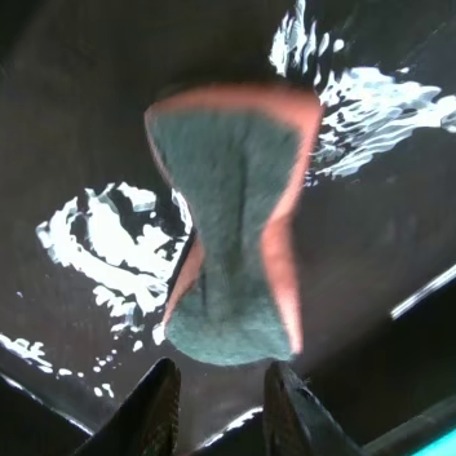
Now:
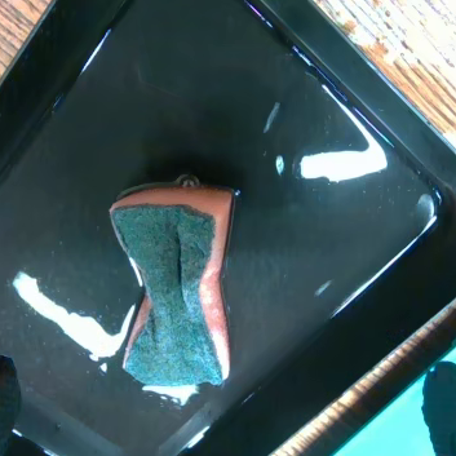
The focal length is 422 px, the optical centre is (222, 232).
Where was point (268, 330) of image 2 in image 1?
[351, 292]
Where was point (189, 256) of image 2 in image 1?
[259, 187]
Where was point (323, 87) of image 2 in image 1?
out of view
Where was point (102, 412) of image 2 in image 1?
[135, 379]
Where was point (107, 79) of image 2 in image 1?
out of view
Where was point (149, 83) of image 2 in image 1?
out of view
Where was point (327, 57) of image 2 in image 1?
out of view
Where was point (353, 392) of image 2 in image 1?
out of view
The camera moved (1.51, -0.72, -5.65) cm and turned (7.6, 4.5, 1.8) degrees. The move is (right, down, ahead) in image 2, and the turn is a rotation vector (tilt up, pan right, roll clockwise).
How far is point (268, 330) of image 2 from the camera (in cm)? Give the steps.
Same point in image 1: (351, 292)
Lens distortion: small
Without the rotation = (351, 292) rotated by (-7.6, -4.5, -1.8) degrees = (321, 345)
Disparity in x = 321 − 268 = 53 px
Pixels from centre = 321 − 222 = 99 px
Depth = (focal length × move right − pixels from centre × move ahead) ÷ disparity = (422 × 1.51 − 99 × (-5.65)) ÷ 53 = (637.22 − (-559.35)) ÷ 53 = 1196.57 ÷ 53 = 22.6 cm
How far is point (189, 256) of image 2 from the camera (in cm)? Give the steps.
Same point in image 1: (259, 187)
Lens distortion: small
Without the rotation = (259, 187) rotated by (-7.6, -4.5, -1.8) degrees = (225, 243)
Disparity in x = 225 − 189 = 36 px
Pixels from centre = 225 − 222 = 3 px
Depth = (focal length × move right − pixels from centre × move ahead) ÷ disparity = (422 × 1.51 − 3 × (-5.65)) ÷ 36 = (637.22 − (-16.95)) ÷ 36 = 654.17 ÷ 36 = 18.2 cm
